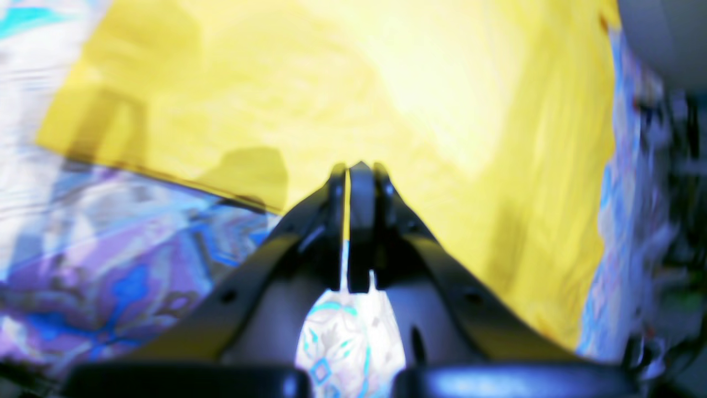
Point <268, 225> is at a depth of 7.2 inches.
Looking at point <282, 65> and point <199, 45>, what sits nearer the lens is point <199, 45>.
From the lens, point <265, 47> is about 7.2 inches away.
Relative to the camera, point <550, 268> sits at a depth of 17.6 inches.
Comparing how far point <22, 346> and point <249, 266> are from the camera, the nearer is point <249, 266>.
